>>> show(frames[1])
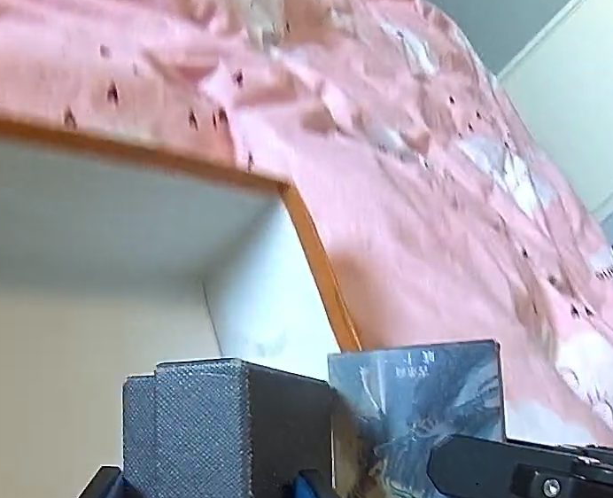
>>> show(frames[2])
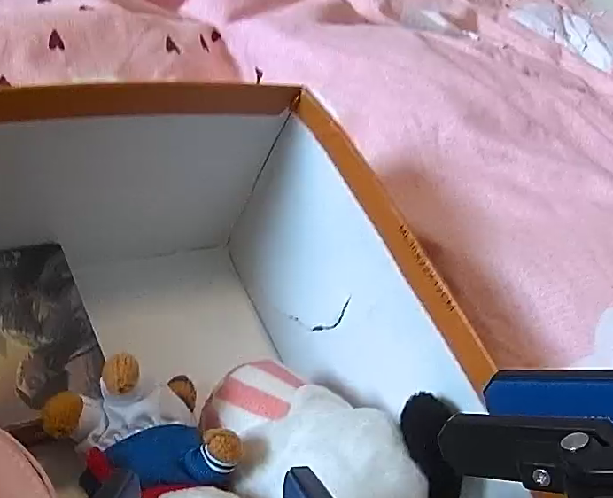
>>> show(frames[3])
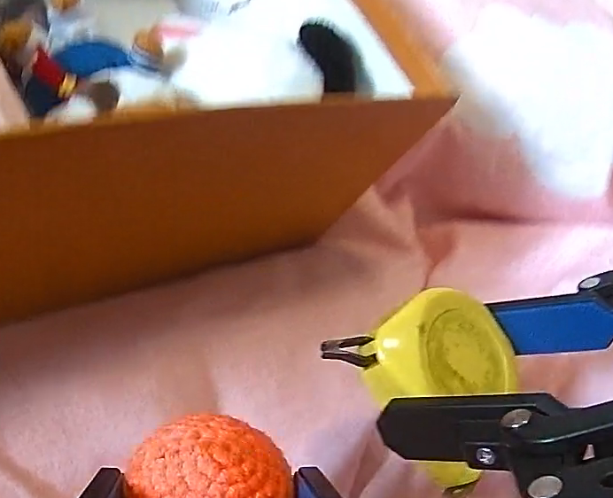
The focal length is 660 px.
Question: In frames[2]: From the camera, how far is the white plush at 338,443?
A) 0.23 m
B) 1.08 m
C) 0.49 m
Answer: A

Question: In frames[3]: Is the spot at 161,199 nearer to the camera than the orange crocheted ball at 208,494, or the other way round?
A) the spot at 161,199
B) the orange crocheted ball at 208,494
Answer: B

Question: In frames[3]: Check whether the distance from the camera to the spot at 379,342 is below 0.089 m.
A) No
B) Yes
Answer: A

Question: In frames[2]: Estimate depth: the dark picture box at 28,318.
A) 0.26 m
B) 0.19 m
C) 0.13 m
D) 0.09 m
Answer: A

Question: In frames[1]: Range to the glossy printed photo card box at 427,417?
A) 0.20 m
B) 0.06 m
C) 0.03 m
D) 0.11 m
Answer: A

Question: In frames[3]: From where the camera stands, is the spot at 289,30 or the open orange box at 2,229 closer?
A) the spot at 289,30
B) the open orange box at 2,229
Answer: B

